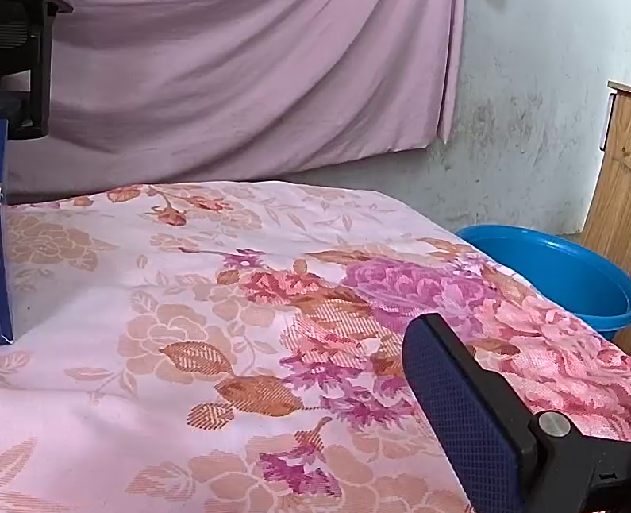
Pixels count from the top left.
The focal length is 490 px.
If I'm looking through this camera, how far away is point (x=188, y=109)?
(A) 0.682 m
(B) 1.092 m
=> (B) 1.092 m
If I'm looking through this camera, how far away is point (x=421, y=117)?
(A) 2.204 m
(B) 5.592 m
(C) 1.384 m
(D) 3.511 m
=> (C) 1.384 m
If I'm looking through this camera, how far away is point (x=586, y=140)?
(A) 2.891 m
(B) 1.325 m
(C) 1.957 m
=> (C) 1.957 m
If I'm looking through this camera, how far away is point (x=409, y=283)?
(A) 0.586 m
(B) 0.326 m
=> (B) 0.326 m
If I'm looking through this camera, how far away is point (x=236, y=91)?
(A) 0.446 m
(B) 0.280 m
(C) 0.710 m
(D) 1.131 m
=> (D) 1.131 m
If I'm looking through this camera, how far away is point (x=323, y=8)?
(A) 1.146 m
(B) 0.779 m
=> (A) 1.146 m
